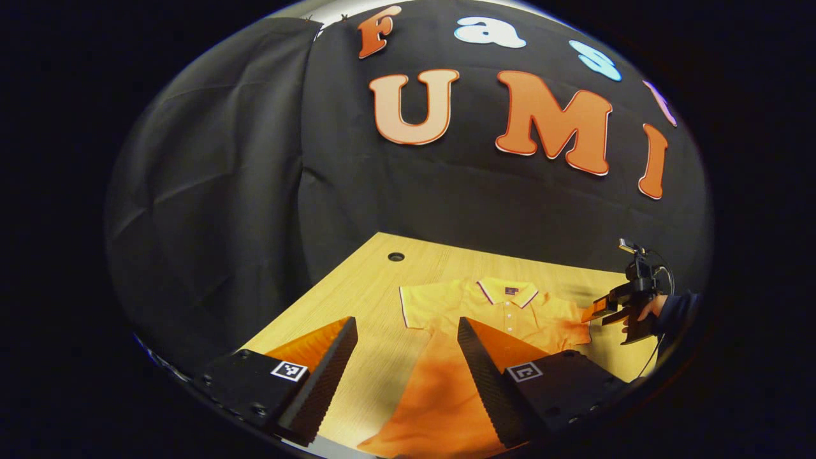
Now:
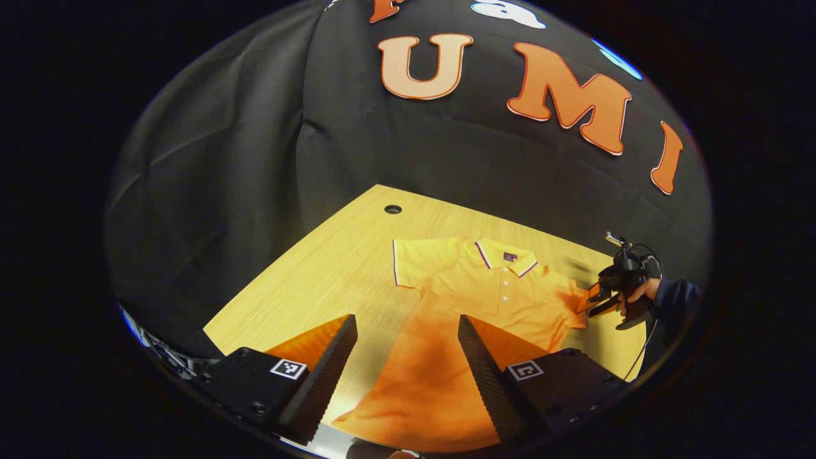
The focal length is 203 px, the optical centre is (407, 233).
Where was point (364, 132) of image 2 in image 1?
[363, 182]
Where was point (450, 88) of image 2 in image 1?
[441, 131]
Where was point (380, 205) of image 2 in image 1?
[383, 253]
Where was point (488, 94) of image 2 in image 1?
[477, 134]
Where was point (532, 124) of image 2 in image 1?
[520, 160]
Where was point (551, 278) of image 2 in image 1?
[552, 304]
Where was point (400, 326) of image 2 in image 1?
[413, 362]
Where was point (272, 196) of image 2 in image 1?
[277, 243]
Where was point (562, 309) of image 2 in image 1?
[565, 330]
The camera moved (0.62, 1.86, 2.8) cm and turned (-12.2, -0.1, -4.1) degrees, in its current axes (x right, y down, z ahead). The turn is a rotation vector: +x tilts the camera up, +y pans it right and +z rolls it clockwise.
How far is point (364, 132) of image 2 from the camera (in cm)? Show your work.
Same point in image 1: (363, 182)
Lens distortion: too large to triangulate
Depth ≈ 48.7 cm
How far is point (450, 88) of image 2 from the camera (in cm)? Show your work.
Same point in image 1: (441, 131)
Lens distortion: too large to triangulate
Depth ≈ 33.7 cm
